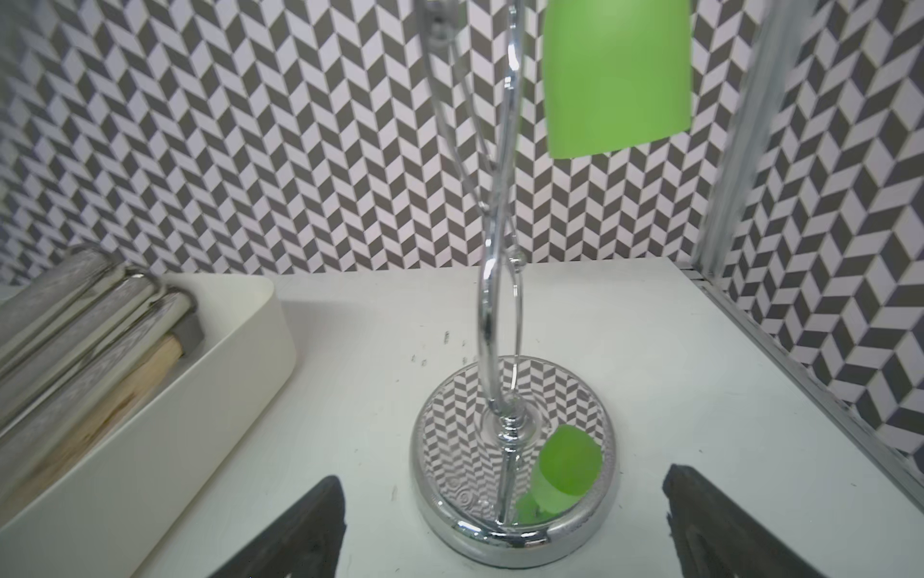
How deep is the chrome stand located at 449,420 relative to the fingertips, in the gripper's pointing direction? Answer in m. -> That'd be 0.111 metres.
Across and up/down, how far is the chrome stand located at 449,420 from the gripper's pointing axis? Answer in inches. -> Go 0.9 inches to the left and 3.6 inches down.
